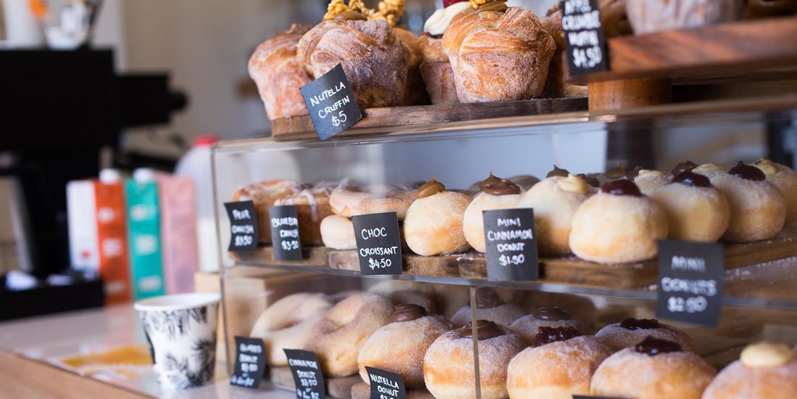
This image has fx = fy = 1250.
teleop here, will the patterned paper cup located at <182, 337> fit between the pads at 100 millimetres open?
Yes.
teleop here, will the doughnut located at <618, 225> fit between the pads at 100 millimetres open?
Yes.
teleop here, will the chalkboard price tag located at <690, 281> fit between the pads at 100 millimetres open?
Yes.
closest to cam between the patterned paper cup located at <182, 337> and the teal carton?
The patterned paper cup.
